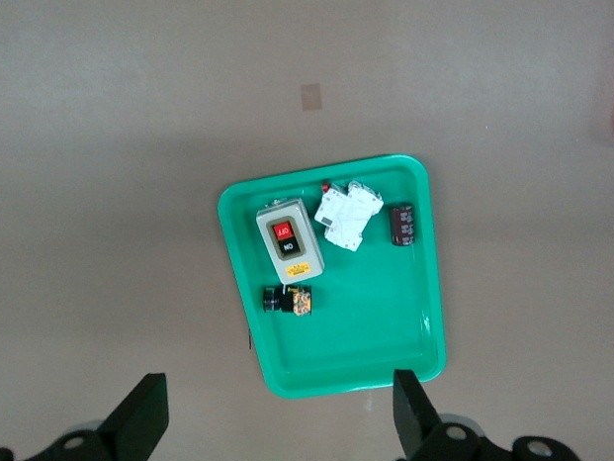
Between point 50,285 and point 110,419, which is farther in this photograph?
point 50,285

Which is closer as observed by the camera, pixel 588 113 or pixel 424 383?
pixel 588 113

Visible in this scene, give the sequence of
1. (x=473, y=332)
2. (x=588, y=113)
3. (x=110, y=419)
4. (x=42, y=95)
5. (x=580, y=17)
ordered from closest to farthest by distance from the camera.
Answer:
(x=110, y=419)
(x=580, y=17)
(x=588, y=113)
(x=42, y=95)
(x=473, y=332)

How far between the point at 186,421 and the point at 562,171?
671mm

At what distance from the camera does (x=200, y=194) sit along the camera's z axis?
1.660 ft

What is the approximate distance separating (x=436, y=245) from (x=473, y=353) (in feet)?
0.601

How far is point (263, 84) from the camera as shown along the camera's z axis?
45.7 centimetres

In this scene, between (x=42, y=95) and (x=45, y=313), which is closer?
(x=42, y=95)

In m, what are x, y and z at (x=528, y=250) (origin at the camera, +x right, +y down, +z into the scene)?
(0.293, 0.027, 0.504)

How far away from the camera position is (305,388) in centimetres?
57.4

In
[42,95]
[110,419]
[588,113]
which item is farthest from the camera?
[42,95]

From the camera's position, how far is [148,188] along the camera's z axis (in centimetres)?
50.8

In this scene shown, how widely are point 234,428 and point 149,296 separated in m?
0.270

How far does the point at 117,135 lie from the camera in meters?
0.487

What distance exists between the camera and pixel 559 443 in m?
0.095

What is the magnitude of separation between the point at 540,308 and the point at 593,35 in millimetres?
341

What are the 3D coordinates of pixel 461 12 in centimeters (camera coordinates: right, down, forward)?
(17.0, -24.0, 42.1)

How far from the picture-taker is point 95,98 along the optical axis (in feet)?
1.556

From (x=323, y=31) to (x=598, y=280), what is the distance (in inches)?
18.96

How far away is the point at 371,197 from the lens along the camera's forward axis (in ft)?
1.504

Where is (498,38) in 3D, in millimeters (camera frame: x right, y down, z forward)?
(214, -215, 427)

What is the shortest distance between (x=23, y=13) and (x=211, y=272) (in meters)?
0.382

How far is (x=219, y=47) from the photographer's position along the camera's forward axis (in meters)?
0.447
